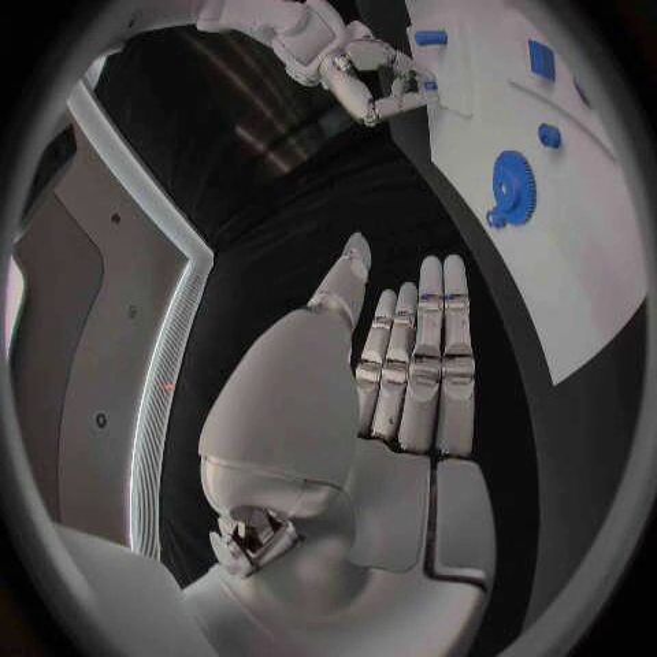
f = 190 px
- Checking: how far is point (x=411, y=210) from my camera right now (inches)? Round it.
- Point (x=411, y=210) sits about 29 in away.
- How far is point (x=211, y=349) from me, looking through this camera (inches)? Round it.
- Around 51 in.
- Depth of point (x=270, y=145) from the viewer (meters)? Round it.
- The camera is 0.87 m from point (x=270, y=145).
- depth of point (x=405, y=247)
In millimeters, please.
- Depth: 699 mm.
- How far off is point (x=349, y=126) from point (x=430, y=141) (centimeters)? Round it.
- roughly 78 cm
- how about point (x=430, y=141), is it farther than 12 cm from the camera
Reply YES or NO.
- YES.
